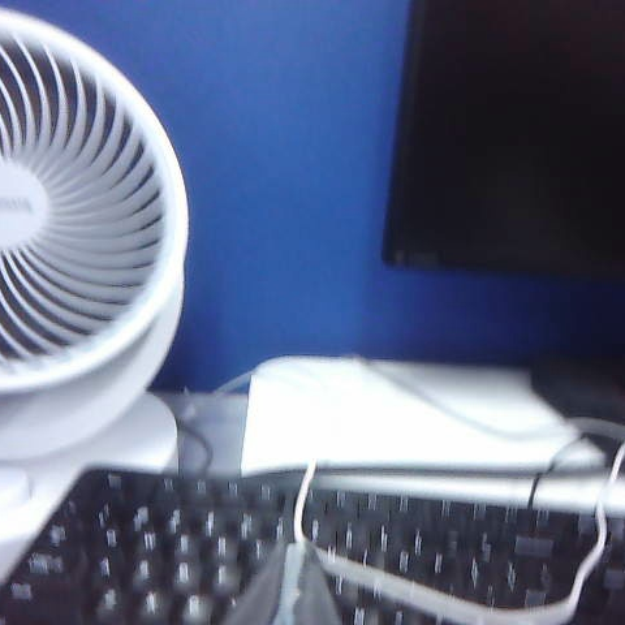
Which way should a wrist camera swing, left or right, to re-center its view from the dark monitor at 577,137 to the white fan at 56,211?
left
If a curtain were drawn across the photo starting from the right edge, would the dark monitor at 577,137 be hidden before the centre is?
yes
